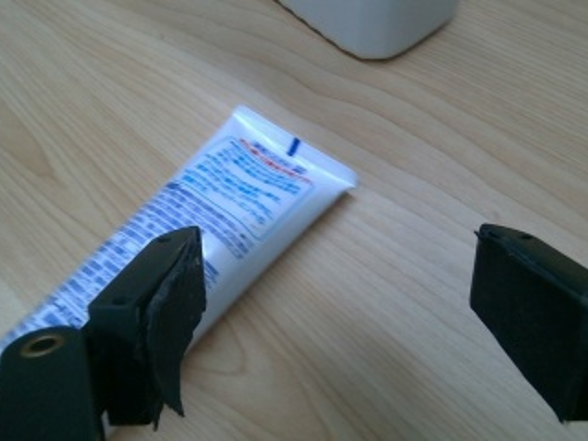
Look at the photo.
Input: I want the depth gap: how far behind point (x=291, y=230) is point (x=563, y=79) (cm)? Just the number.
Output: 3.6
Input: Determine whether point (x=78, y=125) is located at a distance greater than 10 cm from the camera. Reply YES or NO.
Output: YES
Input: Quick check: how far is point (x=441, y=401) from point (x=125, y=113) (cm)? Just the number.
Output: 17.6
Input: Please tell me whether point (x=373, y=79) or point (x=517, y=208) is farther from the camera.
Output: point (x=373, y=79)
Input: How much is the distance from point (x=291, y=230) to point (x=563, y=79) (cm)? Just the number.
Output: 14.6
